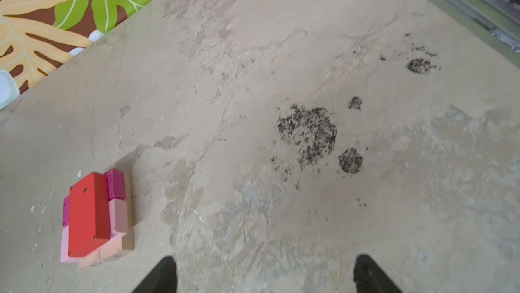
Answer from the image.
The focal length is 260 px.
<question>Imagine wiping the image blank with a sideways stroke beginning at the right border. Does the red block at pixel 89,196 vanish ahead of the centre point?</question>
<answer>No</answer>
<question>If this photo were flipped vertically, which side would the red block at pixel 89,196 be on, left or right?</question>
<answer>Left</answer>
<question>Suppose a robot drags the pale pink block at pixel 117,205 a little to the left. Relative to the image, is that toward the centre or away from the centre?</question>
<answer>Away from the centre</answer>
